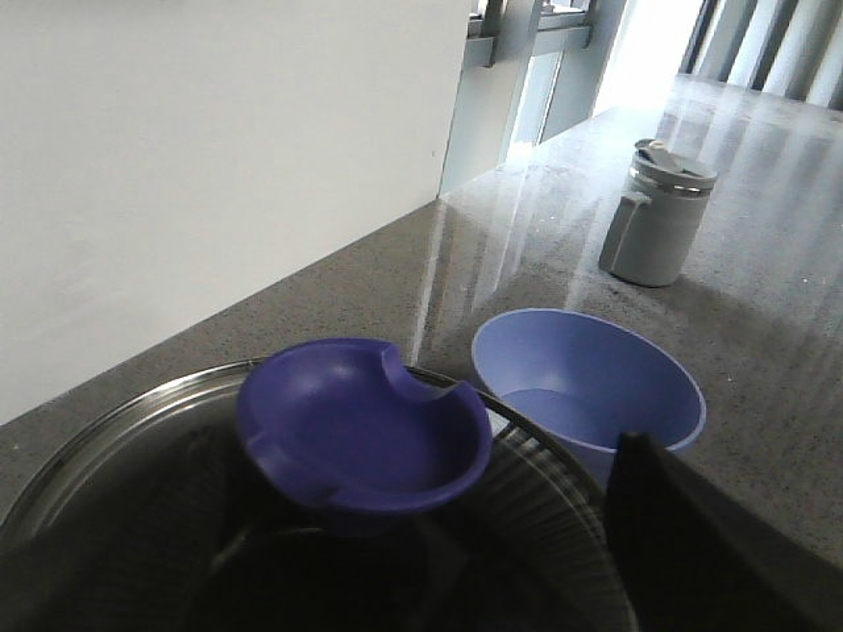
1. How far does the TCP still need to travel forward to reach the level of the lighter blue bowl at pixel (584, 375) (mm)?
approximately 332 mm
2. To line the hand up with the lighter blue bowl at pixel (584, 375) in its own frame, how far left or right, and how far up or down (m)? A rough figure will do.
right by 0.13 m and down by 0.16 m
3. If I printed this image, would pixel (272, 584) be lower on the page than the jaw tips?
yes
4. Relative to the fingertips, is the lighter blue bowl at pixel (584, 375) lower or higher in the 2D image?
higher
